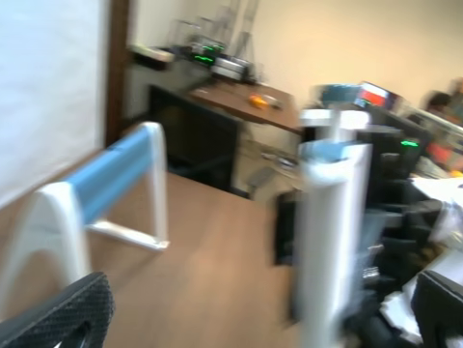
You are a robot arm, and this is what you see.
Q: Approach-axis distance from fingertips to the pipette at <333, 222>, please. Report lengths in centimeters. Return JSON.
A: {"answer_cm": 6.3}
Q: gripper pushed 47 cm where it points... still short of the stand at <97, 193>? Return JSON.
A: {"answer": false}
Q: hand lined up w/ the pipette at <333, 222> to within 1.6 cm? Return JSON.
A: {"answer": false}
